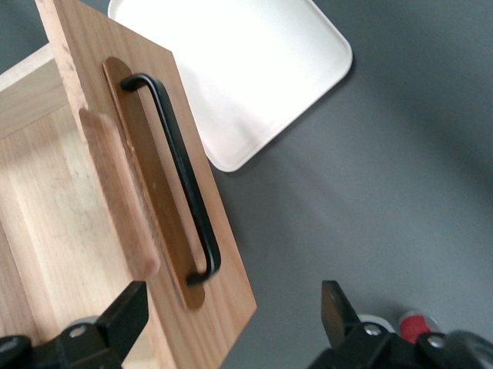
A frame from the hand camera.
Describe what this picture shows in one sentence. A wooden drawer or box with a black bar handle on its front sits on a grey surface beside a white tray, with black gripper parts and a small red object at the bottom edge.
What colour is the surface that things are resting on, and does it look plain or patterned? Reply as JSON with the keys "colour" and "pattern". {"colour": "grey", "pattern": "plain"}
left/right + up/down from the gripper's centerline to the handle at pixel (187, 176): Left by 3.5 centimetres, then up by 5.1 centimetres.
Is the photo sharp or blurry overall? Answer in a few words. Mostly sharp, slightly soft
